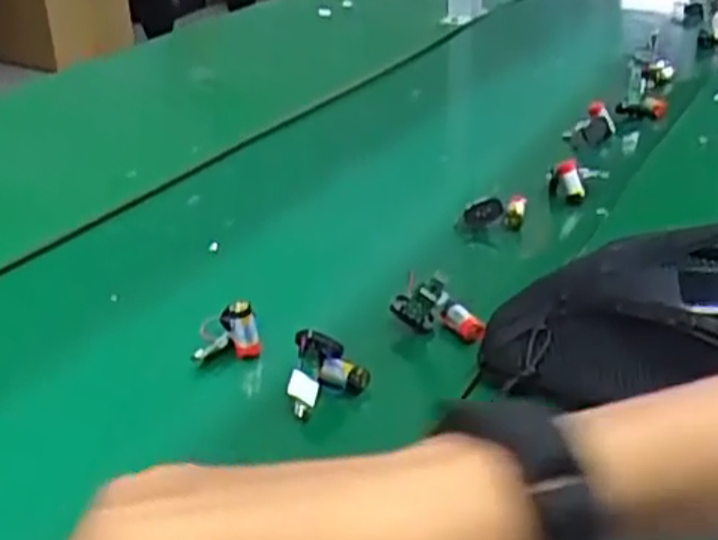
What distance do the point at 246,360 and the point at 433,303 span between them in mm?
132

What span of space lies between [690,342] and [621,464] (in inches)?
10.35

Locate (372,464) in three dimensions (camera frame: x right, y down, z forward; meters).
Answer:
(0.004, 0.052, 0.243)

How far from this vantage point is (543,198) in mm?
841

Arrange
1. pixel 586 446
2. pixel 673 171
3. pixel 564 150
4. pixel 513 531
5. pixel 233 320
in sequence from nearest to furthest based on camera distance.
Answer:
1. pixel 513 531
2. pixel 586 446
3. pixel 233 320
4. pixel 673 171
5. pixel 564 150

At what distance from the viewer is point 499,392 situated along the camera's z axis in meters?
0.54

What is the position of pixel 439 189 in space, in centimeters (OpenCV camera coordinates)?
(9.6, -9.5, 107.4)

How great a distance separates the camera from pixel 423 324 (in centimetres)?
62.6

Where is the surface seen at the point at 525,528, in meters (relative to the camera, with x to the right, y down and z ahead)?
(0.041, 0.064, 0.220)

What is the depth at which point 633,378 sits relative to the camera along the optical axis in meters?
0.51

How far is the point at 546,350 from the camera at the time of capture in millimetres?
533

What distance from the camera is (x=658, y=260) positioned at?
1.850 feet

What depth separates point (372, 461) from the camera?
246mm

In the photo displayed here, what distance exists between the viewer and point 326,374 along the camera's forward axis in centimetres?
57.0

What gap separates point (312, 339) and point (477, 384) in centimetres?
10.5

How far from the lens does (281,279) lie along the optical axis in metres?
1.03

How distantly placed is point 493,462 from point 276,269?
83.5cm

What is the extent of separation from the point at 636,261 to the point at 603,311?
0.140ft

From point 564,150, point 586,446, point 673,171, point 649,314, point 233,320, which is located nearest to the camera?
point 586,446

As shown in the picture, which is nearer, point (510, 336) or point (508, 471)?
point (508, 471)

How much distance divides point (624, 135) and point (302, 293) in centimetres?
40.1

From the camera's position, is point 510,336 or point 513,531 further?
point 510,336

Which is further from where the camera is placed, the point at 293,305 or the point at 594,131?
the point at 293,305
